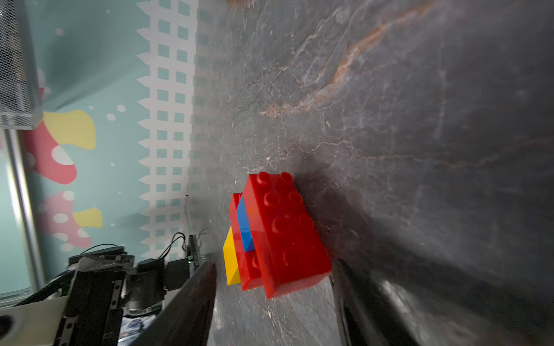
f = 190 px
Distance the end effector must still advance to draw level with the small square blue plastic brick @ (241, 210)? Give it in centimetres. 4.1 centimetres
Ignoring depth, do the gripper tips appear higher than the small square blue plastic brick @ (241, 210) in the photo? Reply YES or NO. NO
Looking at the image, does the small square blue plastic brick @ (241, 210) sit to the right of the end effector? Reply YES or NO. NO
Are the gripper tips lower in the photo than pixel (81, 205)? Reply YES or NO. YES
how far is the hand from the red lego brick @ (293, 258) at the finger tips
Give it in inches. 0.5 inches
